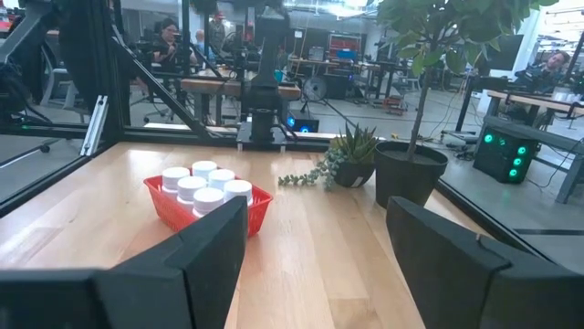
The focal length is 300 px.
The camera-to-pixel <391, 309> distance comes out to 30.3 cm.
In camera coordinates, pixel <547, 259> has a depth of 38.2 cm.
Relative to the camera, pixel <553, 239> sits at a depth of 206.0 cm.
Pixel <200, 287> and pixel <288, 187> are 48.3 cm apart.
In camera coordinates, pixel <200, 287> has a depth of 6.5 cm.
